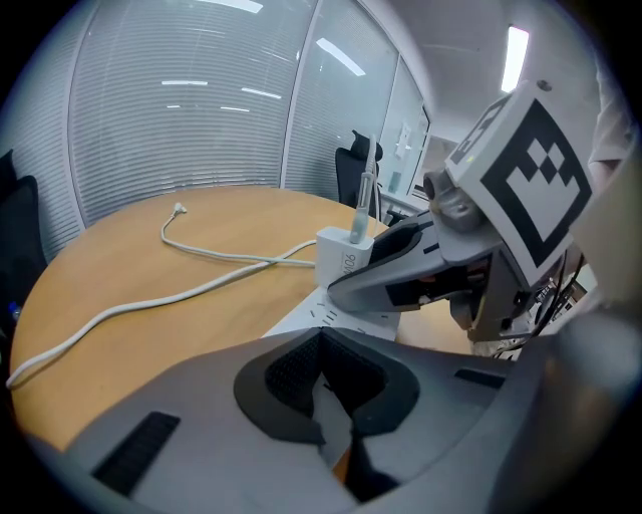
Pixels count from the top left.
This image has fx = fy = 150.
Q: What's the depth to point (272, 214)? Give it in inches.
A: 15.0 in
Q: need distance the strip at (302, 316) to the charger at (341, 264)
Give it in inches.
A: 2.2 in
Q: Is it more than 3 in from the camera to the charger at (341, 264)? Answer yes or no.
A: Yes
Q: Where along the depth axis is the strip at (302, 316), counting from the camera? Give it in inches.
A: 4.9 in
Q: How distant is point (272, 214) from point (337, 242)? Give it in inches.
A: 12.1 in
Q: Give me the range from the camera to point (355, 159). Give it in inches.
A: 36.1 in
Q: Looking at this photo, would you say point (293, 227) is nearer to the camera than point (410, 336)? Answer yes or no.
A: No
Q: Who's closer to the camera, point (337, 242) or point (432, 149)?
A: Point (337, 242)
